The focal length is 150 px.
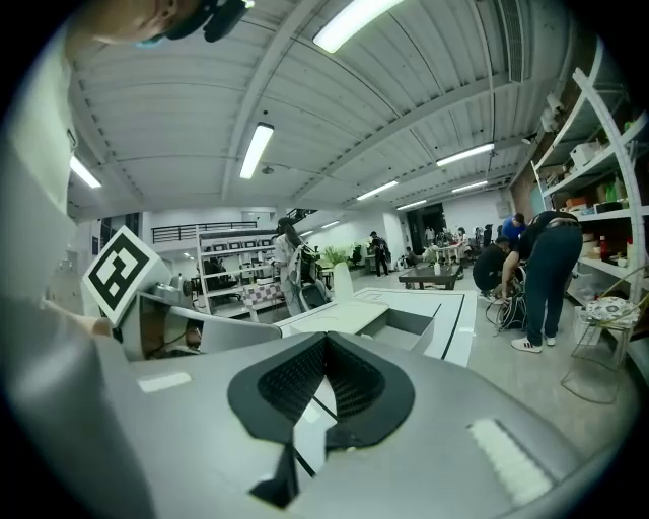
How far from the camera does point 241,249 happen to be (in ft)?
9.759

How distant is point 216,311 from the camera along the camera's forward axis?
2.651 meters

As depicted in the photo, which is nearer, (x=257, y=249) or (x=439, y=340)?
(x=439, y=340)

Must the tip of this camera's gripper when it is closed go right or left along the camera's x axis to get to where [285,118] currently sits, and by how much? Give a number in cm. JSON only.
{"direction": "left", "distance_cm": 51.5}

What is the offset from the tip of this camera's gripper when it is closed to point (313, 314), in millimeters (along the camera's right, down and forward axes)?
(-45, 188, 509)

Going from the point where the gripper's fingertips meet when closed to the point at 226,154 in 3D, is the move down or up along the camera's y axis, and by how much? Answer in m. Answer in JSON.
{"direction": "up", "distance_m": 1.665}

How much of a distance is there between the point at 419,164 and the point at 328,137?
7.857 feet

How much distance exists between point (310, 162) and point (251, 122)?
1.395 meters

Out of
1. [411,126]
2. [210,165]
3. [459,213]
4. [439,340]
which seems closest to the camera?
[439,340]

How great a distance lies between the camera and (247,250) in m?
3.062

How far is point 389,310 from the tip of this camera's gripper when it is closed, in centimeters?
34.9

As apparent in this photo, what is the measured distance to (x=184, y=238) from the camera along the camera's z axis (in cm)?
374.5

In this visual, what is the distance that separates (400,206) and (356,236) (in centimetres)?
183.6

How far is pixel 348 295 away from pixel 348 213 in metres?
4.669

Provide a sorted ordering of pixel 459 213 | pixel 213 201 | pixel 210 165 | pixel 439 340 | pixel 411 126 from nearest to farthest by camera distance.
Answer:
pixel 439 340 < pixel 411 126 < pixel 210 165 < pixel 213 201 < pixel 459 213

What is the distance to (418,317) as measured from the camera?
327 mm

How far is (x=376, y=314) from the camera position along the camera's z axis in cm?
36.1

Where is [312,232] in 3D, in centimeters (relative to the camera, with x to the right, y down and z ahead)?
(-43.1, -78.3, 479.9)

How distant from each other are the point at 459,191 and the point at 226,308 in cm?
691.0

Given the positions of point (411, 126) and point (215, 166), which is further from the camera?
point (215, 166)

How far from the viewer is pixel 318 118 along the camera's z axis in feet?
5.312

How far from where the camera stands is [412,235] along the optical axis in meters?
4.664

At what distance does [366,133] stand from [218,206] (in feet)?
11.220

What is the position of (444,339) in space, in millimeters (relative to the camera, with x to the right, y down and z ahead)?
(283, 196, 287)

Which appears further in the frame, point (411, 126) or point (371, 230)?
point (371, 230)

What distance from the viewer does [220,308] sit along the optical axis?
2844 millimetres

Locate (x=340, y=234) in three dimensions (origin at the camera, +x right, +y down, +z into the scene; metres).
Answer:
(0.441, -0.722, 4.826)
